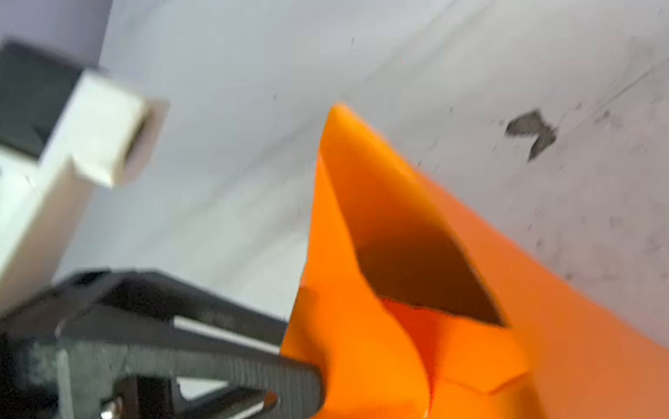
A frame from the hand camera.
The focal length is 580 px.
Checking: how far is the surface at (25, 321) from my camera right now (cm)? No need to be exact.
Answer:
About 21cm.
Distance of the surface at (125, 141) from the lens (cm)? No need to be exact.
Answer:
About 20cm.
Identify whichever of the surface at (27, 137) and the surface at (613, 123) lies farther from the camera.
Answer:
The surface at (613, 123).
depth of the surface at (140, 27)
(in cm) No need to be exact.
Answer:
About 66cm.
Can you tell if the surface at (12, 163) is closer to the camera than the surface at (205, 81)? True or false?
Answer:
True.
